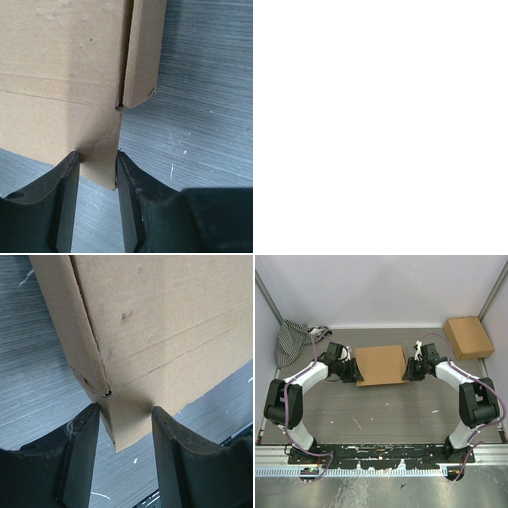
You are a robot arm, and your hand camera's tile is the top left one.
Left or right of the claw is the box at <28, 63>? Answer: left
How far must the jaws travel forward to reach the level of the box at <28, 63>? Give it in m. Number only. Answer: 0.042
